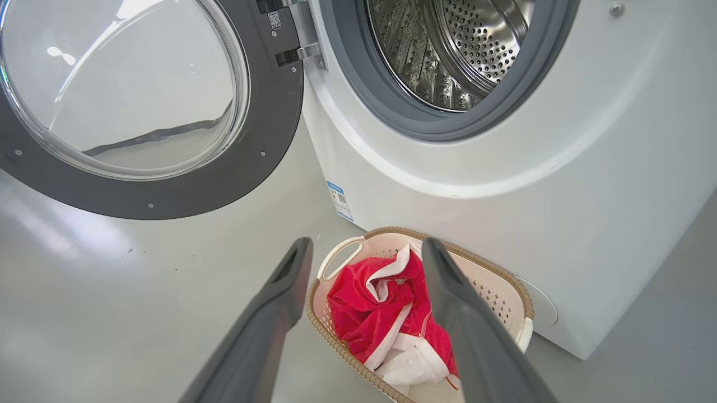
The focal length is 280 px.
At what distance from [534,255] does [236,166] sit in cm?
50.8

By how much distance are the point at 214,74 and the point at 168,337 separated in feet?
2.01

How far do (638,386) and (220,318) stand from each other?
0.80 metres

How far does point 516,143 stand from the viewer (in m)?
0.32

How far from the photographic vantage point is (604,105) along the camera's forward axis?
8.92 inches

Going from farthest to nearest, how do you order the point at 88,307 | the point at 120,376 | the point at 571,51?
the point at 88,307, the point at 120,376, the point at 571,51

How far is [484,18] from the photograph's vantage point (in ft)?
1.94

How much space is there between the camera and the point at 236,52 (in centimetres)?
41.3

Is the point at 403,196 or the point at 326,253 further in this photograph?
the point at 326,253

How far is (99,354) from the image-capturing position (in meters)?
0.66

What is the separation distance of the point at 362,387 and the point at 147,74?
0.59 meters

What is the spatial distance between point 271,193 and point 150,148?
0.62m

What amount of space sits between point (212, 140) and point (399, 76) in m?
0.35

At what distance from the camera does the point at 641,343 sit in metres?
0.43

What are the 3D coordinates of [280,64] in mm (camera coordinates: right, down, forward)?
(-129, -268, 457)

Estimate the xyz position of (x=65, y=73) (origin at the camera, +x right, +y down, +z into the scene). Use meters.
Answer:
(-0.381, -0.197, 0.336)

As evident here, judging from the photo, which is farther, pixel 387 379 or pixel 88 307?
pixel 88 307

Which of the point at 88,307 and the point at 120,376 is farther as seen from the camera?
the point at 88,307

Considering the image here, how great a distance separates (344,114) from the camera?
1.729 ft

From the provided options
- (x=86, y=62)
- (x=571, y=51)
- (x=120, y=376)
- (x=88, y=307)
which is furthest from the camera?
(x=88, y=307)

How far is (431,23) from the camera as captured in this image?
681 mm

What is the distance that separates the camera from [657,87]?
0.19 metres

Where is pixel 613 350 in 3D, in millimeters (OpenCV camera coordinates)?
(421, 208, 429)
